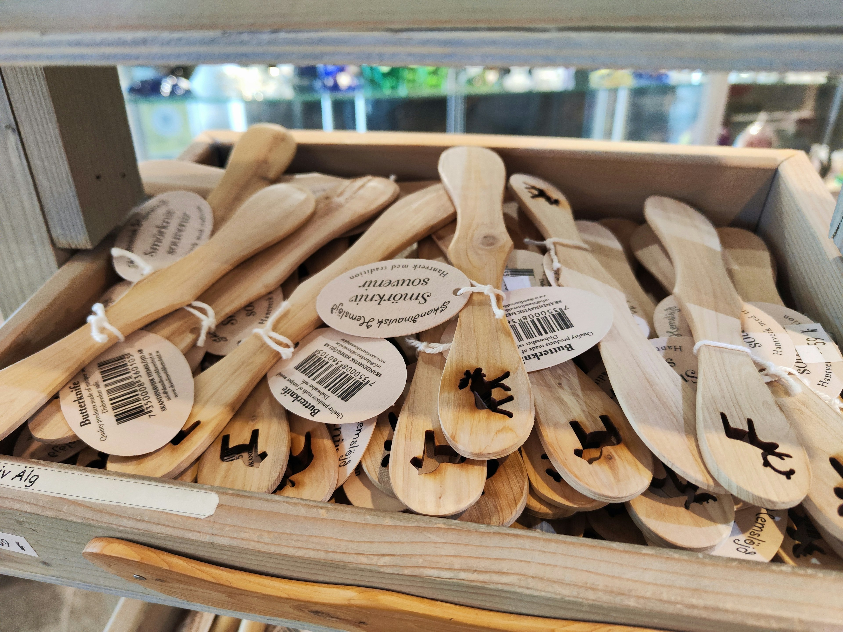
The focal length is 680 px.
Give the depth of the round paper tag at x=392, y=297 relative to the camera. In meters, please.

0.245 meters

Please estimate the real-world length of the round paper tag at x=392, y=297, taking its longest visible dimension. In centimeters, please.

5.6 centimeters

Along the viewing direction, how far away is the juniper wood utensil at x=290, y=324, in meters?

0.246 meters

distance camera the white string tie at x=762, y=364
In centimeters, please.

22.5 centimeters

